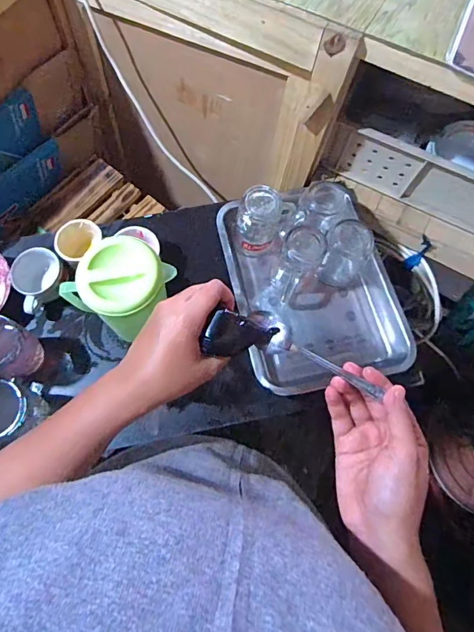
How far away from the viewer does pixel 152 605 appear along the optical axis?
224mm

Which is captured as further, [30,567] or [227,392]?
[227,392]

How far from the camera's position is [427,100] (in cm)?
78.8

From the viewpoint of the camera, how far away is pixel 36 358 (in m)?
0.65

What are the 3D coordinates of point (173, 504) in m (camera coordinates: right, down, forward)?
(-0.043, 0.119, 0.283)

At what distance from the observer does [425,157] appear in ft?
2.38

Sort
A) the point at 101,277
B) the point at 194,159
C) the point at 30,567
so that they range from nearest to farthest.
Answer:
the point at 30,567 < the point at 101,277 < the point at 194,159

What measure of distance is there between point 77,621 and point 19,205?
836mm

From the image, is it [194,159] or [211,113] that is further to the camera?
[194,159]

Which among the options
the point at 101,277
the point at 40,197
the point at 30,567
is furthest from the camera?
the point at 40,197

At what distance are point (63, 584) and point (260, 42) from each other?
0.70 metres

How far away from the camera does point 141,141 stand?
41.21 inches

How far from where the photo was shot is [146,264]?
0.52m

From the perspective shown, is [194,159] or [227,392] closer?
[227,392]

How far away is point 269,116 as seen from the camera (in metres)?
0.78

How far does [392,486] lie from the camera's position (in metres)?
0.35

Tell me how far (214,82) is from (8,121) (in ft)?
1.40

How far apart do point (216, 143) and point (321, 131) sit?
0.968ft

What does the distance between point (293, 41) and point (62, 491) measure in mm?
646

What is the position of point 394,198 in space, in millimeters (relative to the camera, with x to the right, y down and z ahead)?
(312, -240, 841)

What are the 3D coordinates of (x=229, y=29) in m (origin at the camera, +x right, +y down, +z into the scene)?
(-0.012, -0.458, 0.610)

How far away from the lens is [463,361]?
1.35 metres

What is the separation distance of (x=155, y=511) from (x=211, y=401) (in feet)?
1.40
